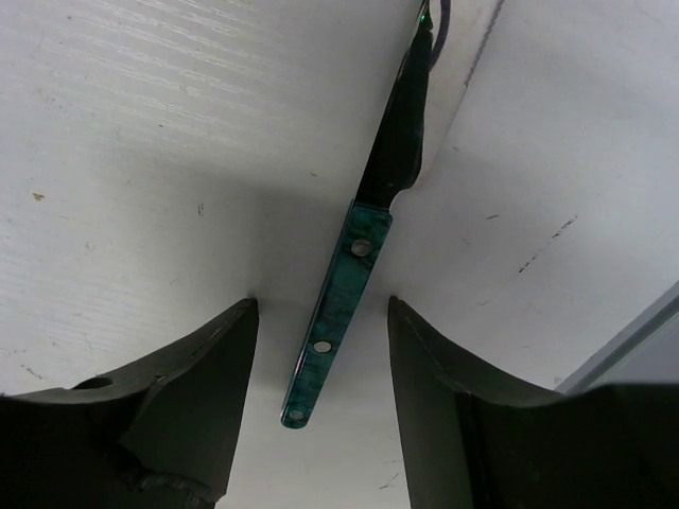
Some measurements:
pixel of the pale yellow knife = Not in this picture.
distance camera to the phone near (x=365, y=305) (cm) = Phone not found.
